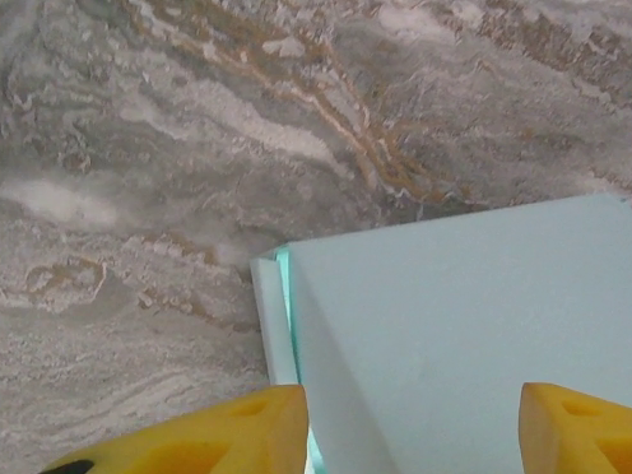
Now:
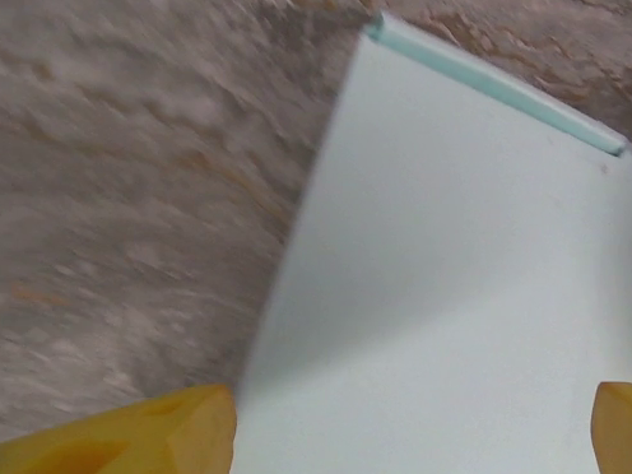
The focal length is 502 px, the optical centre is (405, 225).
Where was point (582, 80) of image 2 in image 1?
hidden
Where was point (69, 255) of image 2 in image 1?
hidden
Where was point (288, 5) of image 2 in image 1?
[406, 196]
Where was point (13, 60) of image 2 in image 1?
[188, 246]
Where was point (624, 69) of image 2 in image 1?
out of view
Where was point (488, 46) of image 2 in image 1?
hidden
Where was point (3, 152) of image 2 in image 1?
[172, 328]
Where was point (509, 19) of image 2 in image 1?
hidden
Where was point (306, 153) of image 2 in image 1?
hidden
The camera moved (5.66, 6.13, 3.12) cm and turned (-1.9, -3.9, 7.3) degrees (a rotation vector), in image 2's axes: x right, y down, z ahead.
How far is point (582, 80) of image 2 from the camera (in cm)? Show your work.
Match in image 1: hidden, so can't triangulate
Depth by eye ≈ 23.3 cm
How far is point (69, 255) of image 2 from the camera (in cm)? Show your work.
Match in image 1: hidden, so can't triangulate
Depth by eye ≈ 15.2 cm
